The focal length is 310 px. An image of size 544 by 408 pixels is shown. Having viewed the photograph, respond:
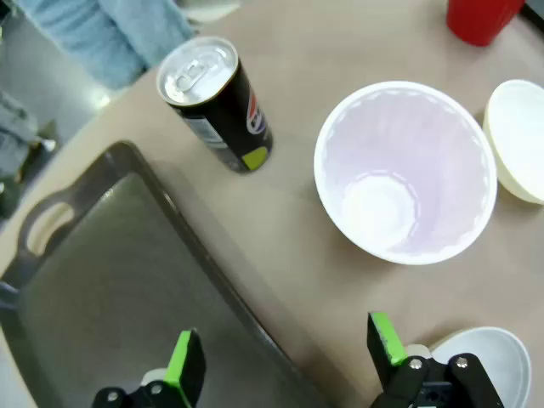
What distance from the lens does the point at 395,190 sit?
0.238 m

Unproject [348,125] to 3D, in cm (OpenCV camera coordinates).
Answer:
(4.2, -4.5, 16.0)

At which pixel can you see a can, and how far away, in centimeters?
(217,102), 16.2 centimeters

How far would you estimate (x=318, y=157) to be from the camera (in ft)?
0.470

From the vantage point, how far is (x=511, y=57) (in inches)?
9.67

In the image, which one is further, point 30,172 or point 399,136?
point 30,172

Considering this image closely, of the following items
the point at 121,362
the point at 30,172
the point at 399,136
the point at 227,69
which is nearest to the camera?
the point at 227,69

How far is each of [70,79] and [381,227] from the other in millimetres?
1732

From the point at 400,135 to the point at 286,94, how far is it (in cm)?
12.8

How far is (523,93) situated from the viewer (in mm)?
187

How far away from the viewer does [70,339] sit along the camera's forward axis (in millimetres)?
253

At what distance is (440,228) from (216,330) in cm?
18.5

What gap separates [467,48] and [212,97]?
289mm

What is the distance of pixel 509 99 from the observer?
0.188 meters

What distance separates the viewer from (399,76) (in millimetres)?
260

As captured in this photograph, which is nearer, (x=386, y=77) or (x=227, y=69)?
(x=227, y=69)

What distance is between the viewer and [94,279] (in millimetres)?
262

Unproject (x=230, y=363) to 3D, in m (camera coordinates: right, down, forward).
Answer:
(-0.033, 0.125, 0.227)

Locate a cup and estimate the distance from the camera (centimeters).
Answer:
(405, 174), 23.1 centimeters
